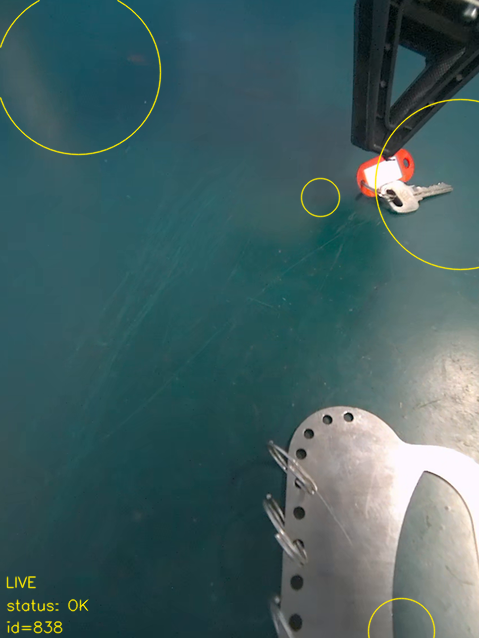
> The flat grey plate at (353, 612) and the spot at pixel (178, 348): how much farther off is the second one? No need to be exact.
2 in
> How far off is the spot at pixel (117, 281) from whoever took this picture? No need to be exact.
8 in
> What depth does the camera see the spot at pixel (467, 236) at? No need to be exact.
8 in
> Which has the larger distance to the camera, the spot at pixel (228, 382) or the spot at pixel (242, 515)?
the spot at pixel (228, 382)
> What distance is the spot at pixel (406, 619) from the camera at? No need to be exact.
5 in
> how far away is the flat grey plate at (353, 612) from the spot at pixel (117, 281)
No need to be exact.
6 in
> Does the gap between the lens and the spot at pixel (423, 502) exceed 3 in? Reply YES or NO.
YES
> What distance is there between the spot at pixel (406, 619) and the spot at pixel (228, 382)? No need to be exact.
4 in
